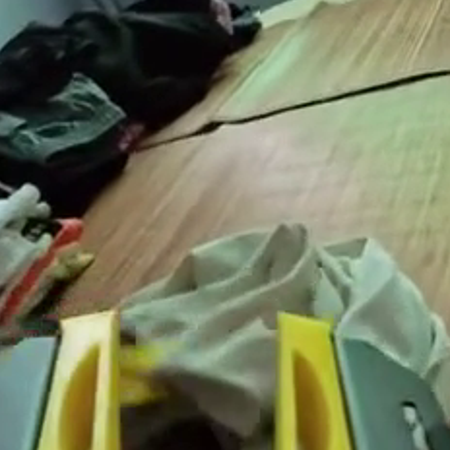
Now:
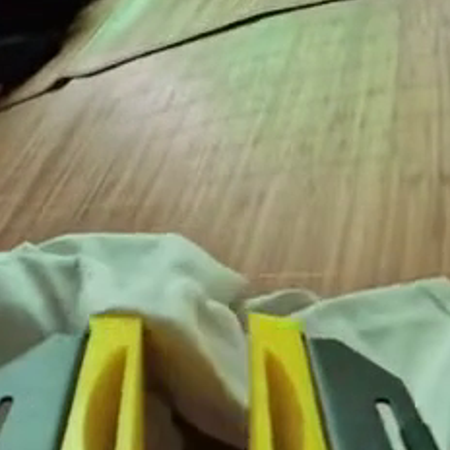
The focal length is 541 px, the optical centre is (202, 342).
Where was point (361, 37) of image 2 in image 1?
out of view
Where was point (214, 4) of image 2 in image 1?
[369, 62]
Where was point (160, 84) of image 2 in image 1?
[320, 136]
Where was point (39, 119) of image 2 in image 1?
[189, 160]
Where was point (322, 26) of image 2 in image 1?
out of view
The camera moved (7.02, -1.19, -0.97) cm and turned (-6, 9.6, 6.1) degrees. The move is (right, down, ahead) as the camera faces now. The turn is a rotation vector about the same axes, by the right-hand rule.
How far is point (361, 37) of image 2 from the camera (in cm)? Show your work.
Same point in image 1: out of view, so can't triangulate
Depth by eye ~ 54.8 cm
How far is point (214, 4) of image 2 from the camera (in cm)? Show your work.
Same point in image 1: (369, 62)
Lens distortion: too large to triangulate
Depth by eye ~ 79.8 cm
